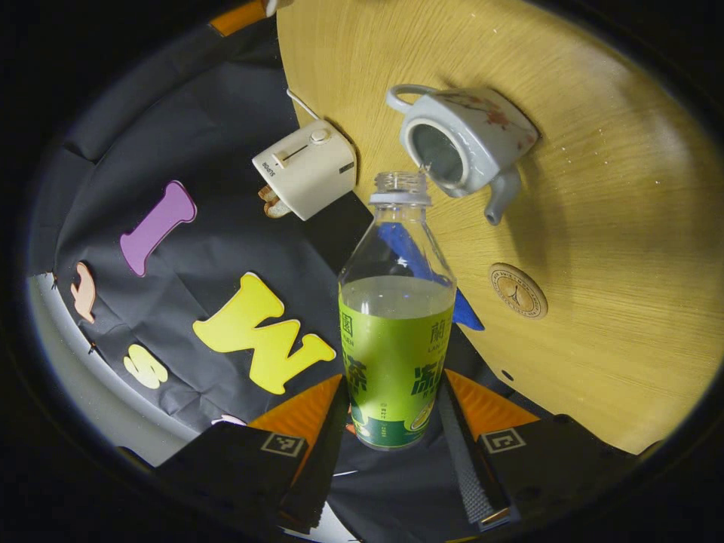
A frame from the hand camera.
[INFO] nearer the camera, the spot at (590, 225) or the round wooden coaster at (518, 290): the spot at (590, 225)
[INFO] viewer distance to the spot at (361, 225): 22.8 in
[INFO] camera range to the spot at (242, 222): 21.2 in
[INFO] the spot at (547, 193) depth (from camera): 5.8 in
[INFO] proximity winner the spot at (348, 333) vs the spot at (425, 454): the spot at (348, 333)
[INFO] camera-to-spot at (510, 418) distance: 2.7 in
